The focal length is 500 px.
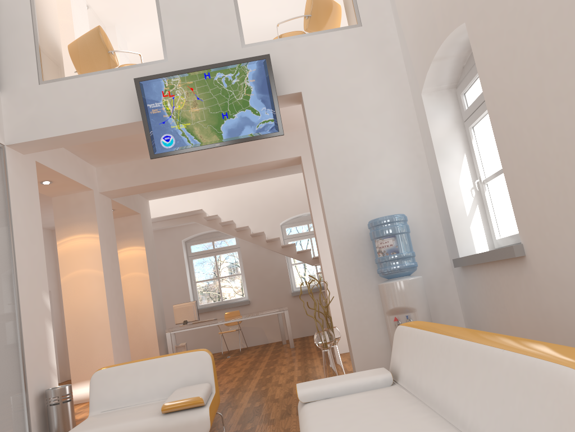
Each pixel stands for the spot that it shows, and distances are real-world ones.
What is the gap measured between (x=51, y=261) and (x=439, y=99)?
964 centimetres

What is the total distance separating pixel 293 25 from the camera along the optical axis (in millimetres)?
5362

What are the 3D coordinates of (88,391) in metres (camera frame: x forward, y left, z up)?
(6.98, 2.79, -2.46)

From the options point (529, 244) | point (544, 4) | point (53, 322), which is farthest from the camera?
point (53, 322)

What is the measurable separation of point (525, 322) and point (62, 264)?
6229 millimetres

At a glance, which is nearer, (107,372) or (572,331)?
(572,331)

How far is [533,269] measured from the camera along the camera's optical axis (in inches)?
127

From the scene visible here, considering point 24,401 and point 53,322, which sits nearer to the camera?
point 24,401

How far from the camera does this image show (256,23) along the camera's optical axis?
5376mm

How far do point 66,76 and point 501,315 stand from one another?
4850mm

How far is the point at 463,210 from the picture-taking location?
468 centimetres

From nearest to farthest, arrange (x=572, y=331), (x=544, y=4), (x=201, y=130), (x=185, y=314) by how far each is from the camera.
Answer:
(x=544, y=4)
(x=572, y=331)
(x=201, y=130)
(x=185, y=314)

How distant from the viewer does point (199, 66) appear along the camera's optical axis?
4999mm

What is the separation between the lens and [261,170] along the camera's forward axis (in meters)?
8.08

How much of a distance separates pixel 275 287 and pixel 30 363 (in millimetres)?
6727

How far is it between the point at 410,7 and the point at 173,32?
2.47 meters

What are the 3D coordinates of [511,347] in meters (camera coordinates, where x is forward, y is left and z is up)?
(1.53, -0.69, -0.40)

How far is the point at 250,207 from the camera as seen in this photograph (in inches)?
455

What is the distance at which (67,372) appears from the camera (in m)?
11.1

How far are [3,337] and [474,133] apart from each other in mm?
4781

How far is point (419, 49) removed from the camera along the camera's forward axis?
4.67m

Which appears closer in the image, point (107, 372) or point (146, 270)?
point (107, 372)

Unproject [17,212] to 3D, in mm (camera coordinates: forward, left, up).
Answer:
(5201, 2824, 32)
